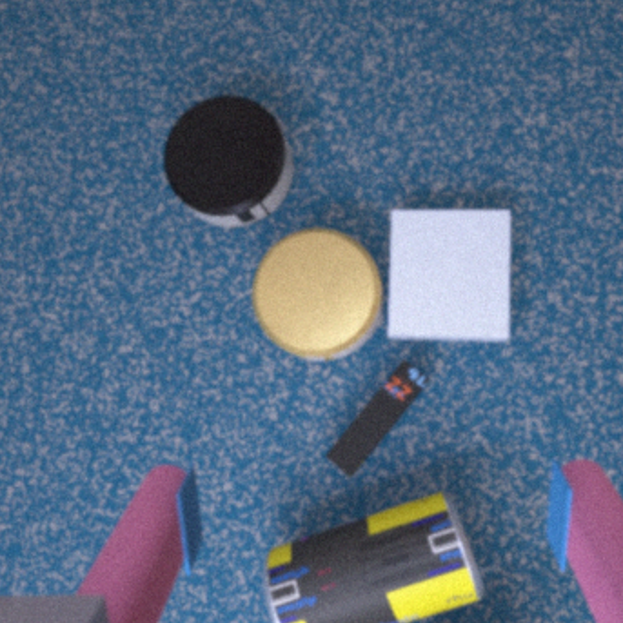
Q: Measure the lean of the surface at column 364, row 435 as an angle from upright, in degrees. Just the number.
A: 90
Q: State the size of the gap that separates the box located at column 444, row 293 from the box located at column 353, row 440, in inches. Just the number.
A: 0.6
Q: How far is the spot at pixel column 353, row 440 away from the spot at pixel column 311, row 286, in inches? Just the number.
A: 4.1
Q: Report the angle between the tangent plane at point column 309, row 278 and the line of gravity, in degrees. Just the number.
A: 90
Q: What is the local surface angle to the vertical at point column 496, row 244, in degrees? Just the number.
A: 90
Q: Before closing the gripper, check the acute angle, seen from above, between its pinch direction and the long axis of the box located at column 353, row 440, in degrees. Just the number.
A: 50
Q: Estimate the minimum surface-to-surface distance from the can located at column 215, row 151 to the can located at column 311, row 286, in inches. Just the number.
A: 1.1
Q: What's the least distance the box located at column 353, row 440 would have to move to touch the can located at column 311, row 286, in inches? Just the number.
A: 1.1
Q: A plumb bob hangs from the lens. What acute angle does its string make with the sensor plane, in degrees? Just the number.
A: 77
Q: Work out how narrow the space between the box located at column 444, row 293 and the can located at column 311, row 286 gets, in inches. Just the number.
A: 0.2
